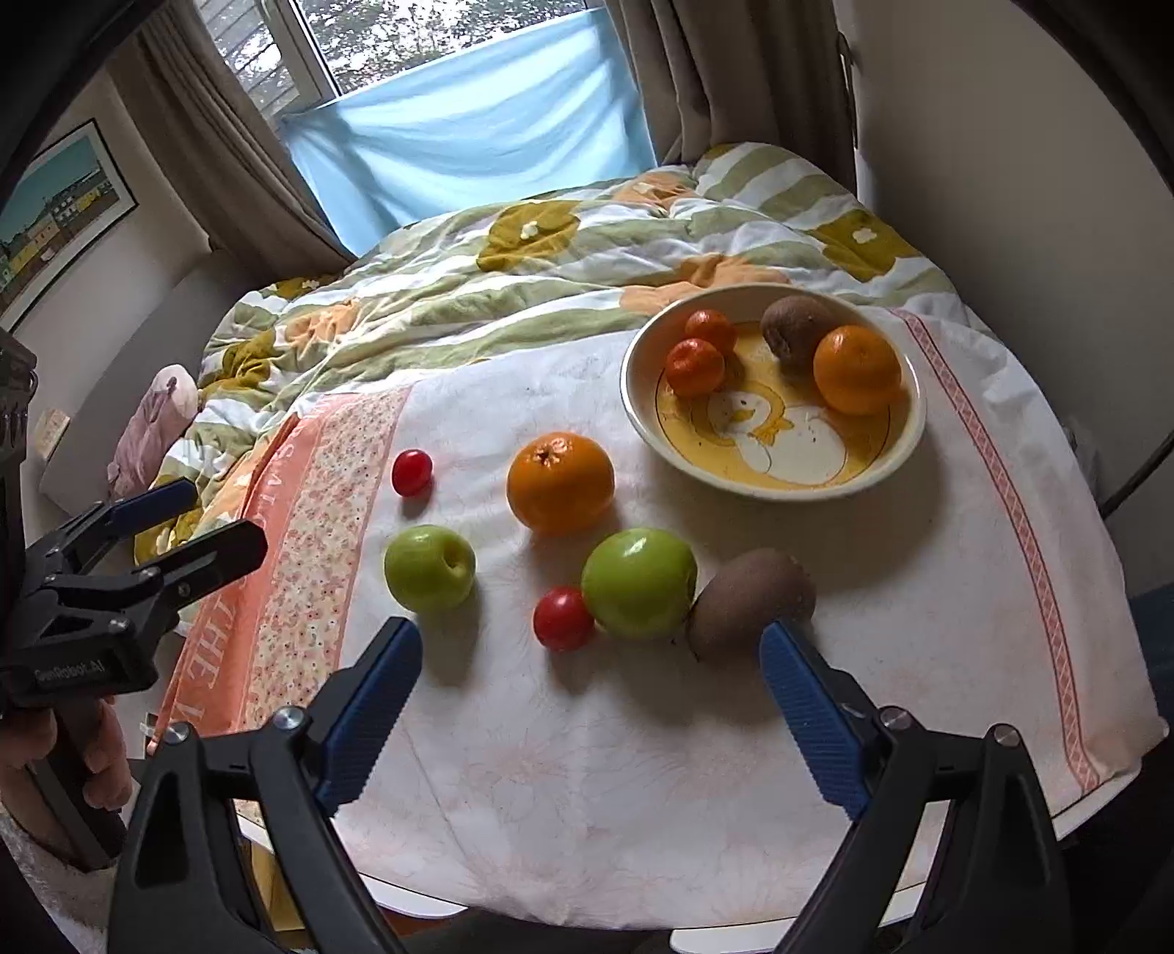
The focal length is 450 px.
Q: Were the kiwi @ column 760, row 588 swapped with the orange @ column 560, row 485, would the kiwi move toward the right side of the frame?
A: no
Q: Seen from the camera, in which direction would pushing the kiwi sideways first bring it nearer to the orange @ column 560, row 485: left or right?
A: left
